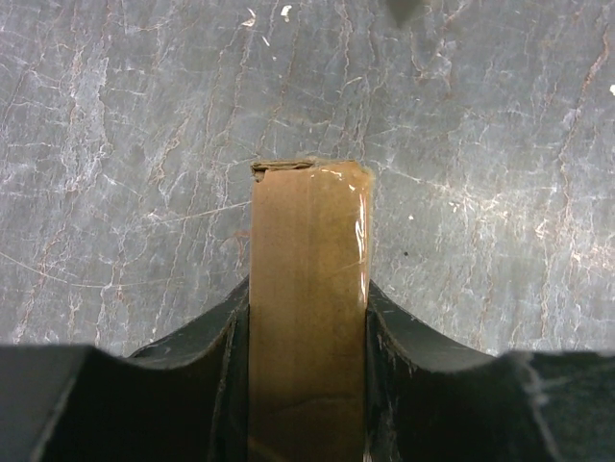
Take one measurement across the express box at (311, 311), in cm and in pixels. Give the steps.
Actual size ≈ 3.2 cm
Edges: (249, 309), (365, 313)
Apparent size = √((365 − 249)² + (313 − 309)²) = 116 px
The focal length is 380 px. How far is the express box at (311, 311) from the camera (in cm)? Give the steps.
Depth = focal length × actual size ÷ apparent size = 380 × 3.2 ÷ 116 = 10.5 cm
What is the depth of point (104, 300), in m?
0.258
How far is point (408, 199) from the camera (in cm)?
22.9
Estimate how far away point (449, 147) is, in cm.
22.7
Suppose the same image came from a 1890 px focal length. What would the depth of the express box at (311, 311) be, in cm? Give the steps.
Depth = focal length × actual size ÷ apparent size = 1890 × 3.2 ÷ 116 = 52.1 cm
